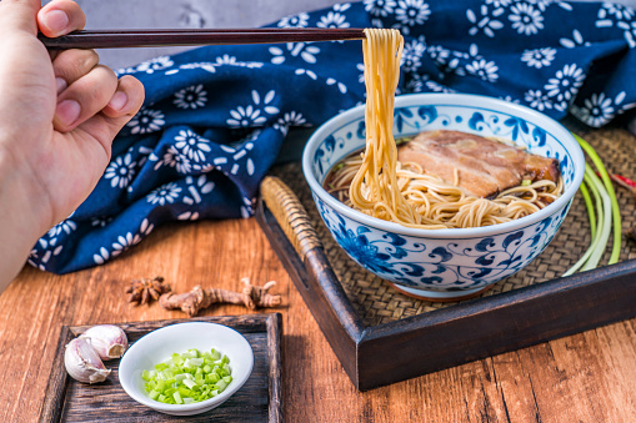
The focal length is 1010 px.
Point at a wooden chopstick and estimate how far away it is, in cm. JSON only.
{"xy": [196, 38], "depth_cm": 52.2}
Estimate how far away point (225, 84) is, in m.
0.74
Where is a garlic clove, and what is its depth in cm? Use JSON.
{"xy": [106, 341], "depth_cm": 61.8}
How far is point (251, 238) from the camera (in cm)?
74.3
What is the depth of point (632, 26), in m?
0.80
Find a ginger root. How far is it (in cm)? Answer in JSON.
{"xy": [220, 297], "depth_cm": 67.1}
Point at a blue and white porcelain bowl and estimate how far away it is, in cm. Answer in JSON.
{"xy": [445, 246], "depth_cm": 58.3}
